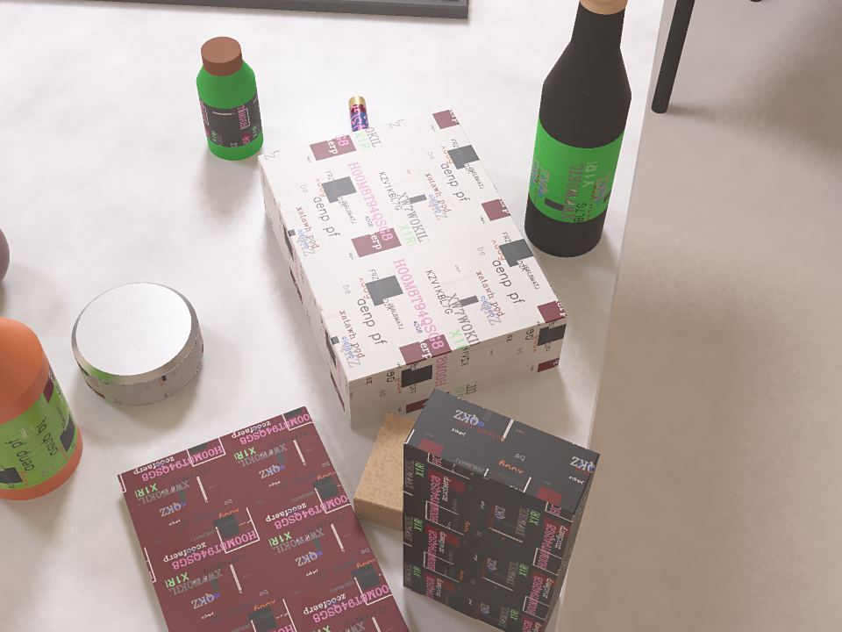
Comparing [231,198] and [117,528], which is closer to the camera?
[117,528]

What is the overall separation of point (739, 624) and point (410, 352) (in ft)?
2.862

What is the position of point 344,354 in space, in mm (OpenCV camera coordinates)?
(-49, 24, 719)

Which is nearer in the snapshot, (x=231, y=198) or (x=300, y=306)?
(x=300, y=306)

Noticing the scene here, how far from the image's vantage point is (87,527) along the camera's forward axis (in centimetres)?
70.9

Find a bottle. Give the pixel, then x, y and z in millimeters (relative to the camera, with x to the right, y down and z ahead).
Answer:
[229,101], at (-145, -163, 852)

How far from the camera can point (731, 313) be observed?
1.693 metres

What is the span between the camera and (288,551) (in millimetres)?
688

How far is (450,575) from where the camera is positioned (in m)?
0.643

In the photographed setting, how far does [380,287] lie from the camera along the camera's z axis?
75.2cm

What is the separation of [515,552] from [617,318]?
1134mm

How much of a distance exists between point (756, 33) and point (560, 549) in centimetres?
174.1

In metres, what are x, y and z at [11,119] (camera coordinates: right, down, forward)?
(-0.338, -0.162, 0.926)

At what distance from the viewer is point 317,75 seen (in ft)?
3.160

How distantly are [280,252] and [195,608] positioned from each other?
0.941 feet

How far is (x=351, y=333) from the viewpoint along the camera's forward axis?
72.9 cm

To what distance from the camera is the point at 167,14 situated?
1009 millimetres

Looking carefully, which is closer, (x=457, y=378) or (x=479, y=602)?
(x=479, y=602)
